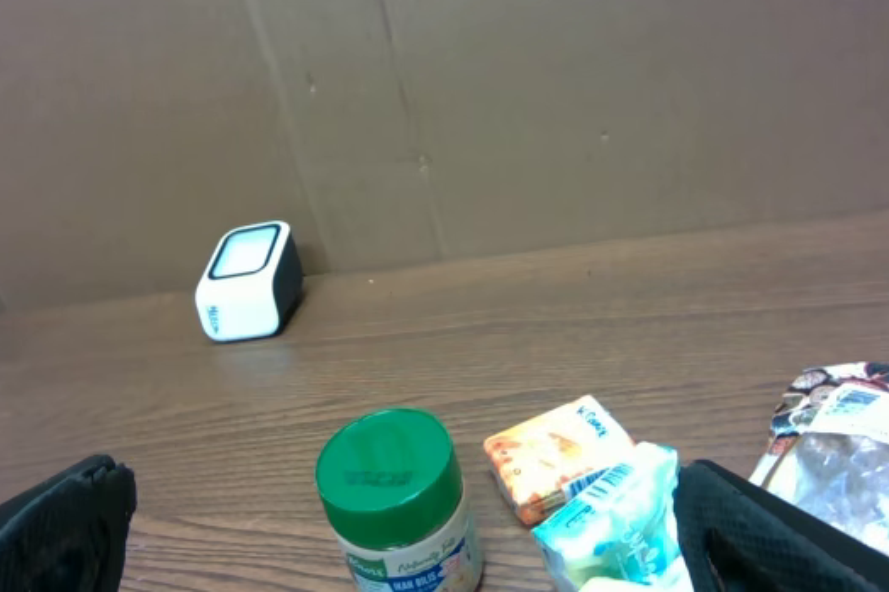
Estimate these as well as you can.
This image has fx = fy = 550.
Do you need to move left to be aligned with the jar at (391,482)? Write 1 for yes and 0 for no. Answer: 1
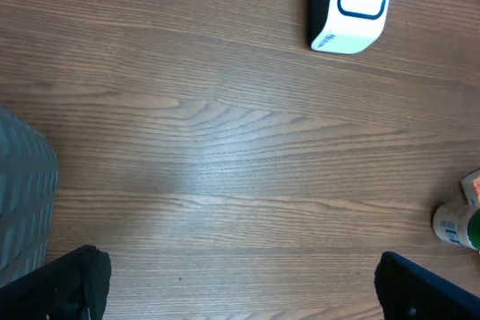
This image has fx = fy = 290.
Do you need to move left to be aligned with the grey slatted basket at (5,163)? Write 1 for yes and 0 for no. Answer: 1
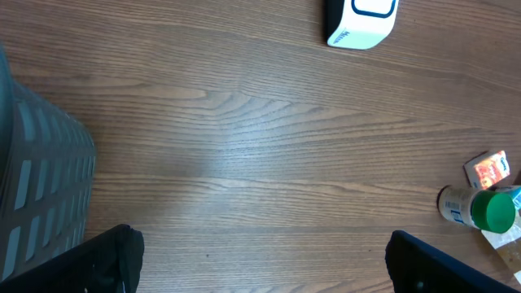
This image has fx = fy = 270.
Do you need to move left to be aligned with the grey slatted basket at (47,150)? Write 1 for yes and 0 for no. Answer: 1
